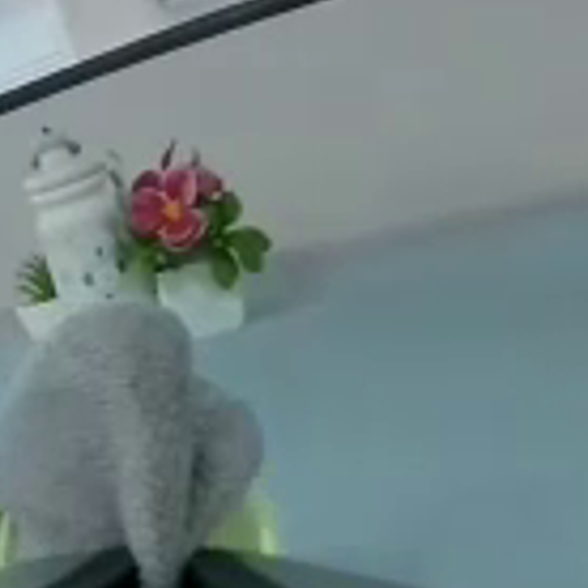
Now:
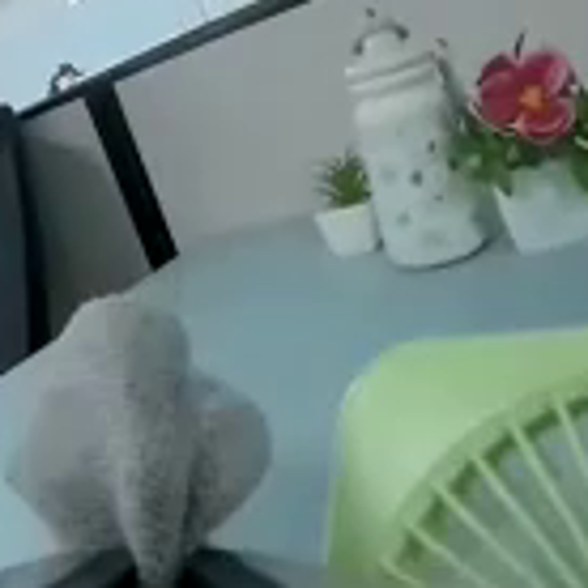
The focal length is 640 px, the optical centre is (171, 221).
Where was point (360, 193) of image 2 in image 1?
[50, 291]
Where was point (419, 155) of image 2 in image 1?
[89, 259]
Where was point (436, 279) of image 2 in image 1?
hidden
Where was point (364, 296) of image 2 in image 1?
hidden
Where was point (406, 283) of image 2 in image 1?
hidden
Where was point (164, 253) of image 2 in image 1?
out of view
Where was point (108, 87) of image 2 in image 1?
out of view
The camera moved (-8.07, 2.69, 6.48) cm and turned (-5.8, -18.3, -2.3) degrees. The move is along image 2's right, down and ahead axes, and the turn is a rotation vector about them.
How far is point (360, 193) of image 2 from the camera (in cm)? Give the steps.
Same point in image 1: (50, 291)
Lens distortion: small
Without the rotation = (50, 291) rotated by (5.8, 18.3, 2.3) degrees = (255, 224)
Parallax in x = 255 − 360 = -105 px
Pixels from centre = 255 − 171 = 84 px
Depth = (focal length × move right − pixels from centre × move ahead) / parallax = (640 × (-8.07) − 84 × 6.48) / (-105) = (-5164.8 − 544.32) / (-105) = -5709.12 / (-105) = 54.4 cm
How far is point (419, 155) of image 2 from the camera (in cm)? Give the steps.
Same point in image 1: (89, 259)
Lens distortion: too large to triangulate
Depth by eye ≈ 44.4 cm
